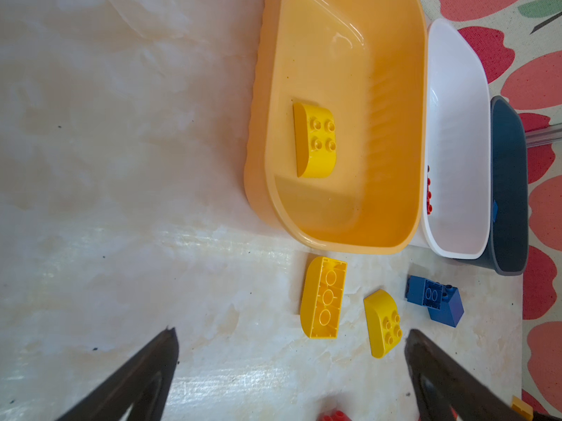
Prompt: To open up space between the gripper and the yellow tub seen at <343, 51>, which way should the gripper move sideways?
[a] left
[b] right
Response: [a]

Prompt: which way do i move the gripper sideways to get away from the studs-up yellow brick seen at <313, 119>?
[a] left
[b] right
Response: [a]

Prompt: So if the arm pushes the gripper 10 inches forward, do the fingertips end up past the studs-up yellow brick seen at <313, 119> or not?
[a] Yes
[b] No
Response: [a]

